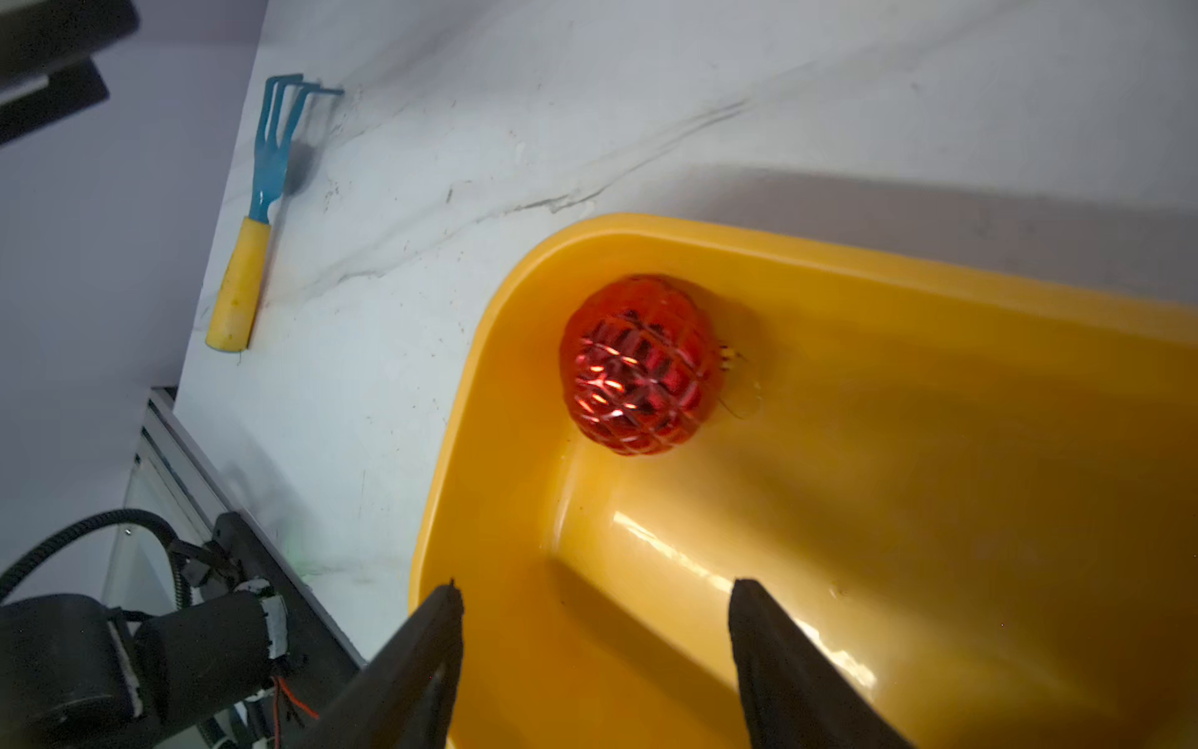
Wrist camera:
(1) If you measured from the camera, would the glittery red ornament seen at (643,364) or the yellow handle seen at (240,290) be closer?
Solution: the glittery red ornament
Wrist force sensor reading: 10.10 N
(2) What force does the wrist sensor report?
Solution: The wrist sensor reports a force of 10.10 N.
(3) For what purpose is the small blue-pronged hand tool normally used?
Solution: It is normally used for loosening or raking soil when gardening.
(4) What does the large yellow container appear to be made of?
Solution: Smooth, glossy plastic
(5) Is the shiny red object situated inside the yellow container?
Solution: Yes, the shiny red object is inside the yellow container.
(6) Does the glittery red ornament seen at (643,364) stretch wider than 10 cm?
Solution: nope
